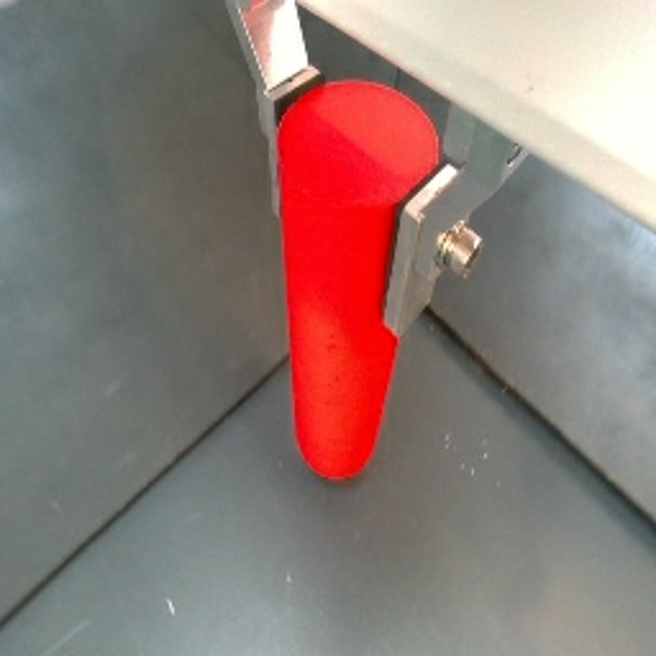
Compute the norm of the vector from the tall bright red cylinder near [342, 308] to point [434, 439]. 16 centimeters.
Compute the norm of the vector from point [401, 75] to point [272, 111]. 23 centimeters.
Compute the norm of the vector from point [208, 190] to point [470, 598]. 24 centimeters.
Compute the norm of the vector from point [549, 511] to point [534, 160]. 17 centimeters.
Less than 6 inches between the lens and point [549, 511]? No.
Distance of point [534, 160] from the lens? 27 centimeters.
